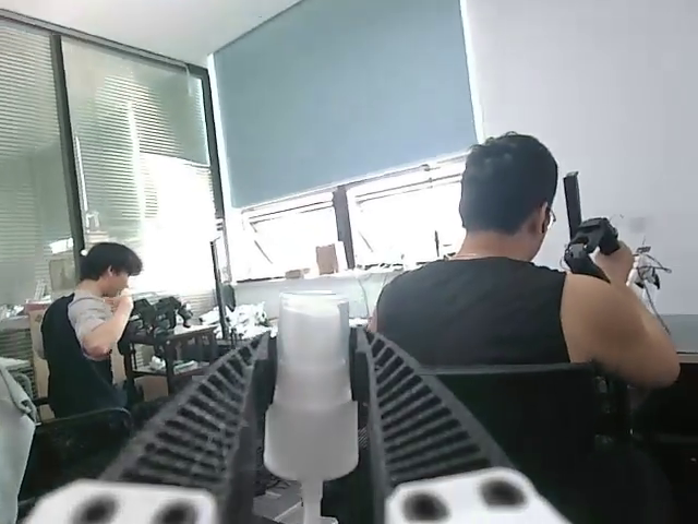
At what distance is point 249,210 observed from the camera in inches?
147.61

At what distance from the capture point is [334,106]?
3159mm

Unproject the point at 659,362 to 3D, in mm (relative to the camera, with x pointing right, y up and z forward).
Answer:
(464, -154, 759)

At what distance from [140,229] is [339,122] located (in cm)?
160.5

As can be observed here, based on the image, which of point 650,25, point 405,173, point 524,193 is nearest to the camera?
point 524,193

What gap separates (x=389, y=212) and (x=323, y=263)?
0.626 metres

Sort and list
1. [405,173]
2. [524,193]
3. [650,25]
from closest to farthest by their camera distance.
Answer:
[524,193], [650,25], [405,173]

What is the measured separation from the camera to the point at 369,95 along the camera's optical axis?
9.802 feet

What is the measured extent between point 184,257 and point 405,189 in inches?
70.63

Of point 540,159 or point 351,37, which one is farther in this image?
point 351,37

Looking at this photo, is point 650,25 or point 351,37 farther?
point 351,37

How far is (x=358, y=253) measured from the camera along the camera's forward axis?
317.7 cm

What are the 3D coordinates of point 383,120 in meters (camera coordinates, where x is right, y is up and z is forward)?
(0.155, 0.847, 2.938)

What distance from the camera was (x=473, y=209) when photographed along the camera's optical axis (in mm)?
893

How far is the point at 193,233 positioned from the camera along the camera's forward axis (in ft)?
12.296

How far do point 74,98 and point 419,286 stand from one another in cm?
334.5

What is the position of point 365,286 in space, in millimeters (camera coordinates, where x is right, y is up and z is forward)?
(54, -154, 3122)

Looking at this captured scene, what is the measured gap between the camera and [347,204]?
318.0cm

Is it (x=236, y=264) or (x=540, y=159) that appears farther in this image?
(x=236, y=264)

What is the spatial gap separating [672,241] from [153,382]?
2.506m

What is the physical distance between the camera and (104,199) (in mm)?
3355

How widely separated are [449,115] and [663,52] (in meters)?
1.001

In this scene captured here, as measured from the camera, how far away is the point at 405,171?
113.82 inches
